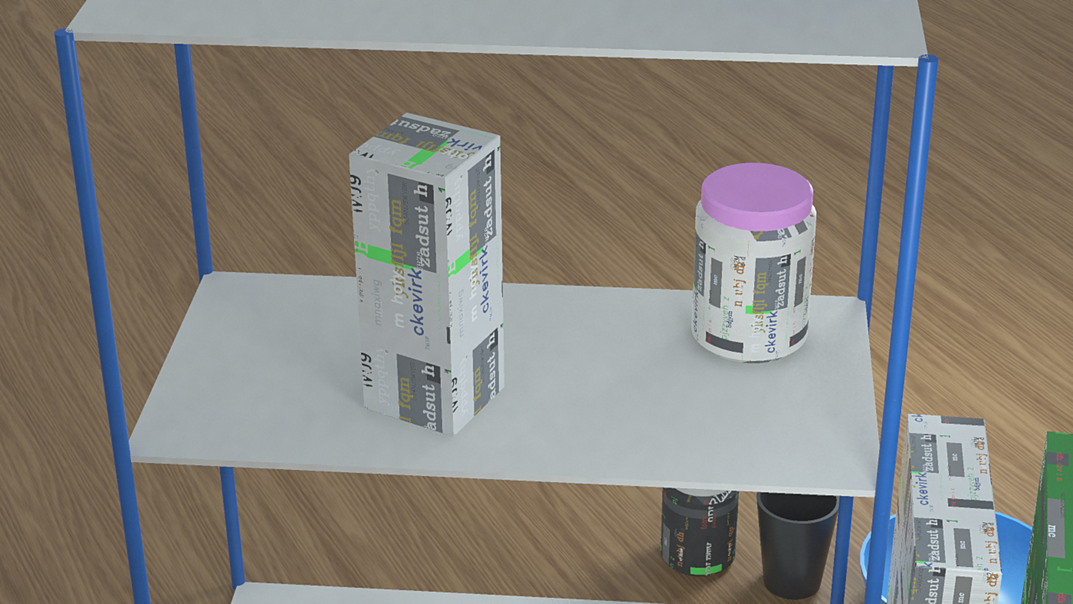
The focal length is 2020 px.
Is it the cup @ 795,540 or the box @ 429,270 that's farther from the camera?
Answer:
the cup
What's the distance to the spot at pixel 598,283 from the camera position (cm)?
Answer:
216cm
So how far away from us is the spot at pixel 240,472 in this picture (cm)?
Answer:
187cm
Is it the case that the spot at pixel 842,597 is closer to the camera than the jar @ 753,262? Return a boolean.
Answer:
false
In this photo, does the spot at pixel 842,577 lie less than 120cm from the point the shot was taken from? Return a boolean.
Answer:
false
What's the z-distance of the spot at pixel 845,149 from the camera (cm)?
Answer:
243cm
